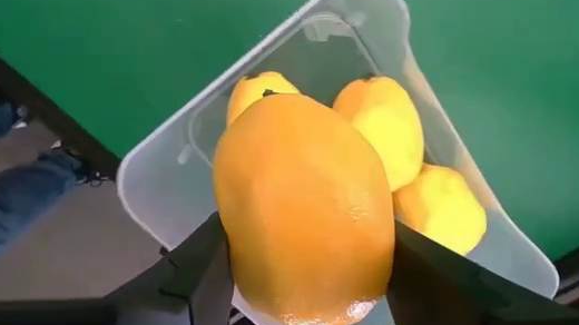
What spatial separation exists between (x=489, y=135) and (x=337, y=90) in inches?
4.29

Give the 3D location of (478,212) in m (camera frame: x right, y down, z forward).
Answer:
(0.108, 0.028, 0.208)

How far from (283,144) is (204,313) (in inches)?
1.66

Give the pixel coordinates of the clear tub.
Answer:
(370,32)

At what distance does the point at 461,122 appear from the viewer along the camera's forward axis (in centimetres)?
24.1

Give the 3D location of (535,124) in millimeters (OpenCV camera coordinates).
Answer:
(163, -25, 243)

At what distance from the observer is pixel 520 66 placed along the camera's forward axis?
0.227 meters

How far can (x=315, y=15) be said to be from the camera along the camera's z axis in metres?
0.207

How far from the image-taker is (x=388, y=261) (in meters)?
0.092

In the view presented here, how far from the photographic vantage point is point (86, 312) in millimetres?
35

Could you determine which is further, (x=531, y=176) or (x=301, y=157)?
(x=531, y=176)

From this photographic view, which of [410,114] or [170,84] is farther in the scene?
[170,84]

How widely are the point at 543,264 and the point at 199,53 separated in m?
0.222

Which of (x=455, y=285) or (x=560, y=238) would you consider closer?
(x=455, y=285)

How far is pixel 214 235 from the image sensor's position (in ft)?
0.288

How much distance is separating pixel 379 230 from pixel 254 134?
0.129 ft

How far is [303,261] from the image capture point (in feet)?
0.289

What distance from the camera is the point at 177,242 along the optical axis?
0.594ft
